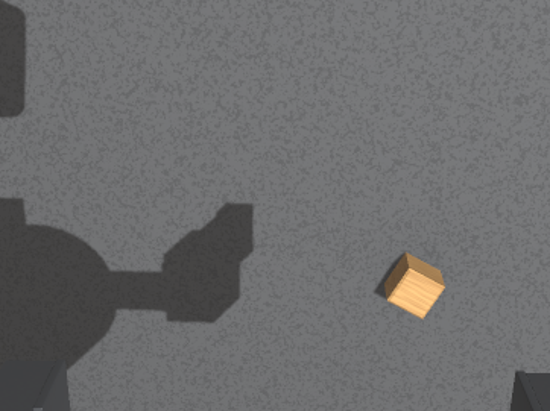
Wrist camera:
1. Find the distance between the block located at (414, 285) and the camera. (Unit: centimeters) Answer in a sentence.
It's 41.5 centimetres away.
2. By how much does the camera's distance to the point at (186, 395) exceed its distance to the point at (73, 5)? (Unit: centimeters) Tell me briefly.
About 7.9 centimetres.
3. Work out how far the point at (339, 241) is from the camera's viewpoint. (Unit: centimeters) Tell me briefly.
43.3 centimetres.
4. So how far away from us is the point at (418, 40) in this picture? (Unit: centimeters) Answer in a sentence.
The point at (418, 40) sits about 39.1 centimetres away.
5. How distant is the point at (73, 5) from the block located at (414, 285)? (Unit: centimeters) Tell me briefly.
Approximately 22.3 centimetres.
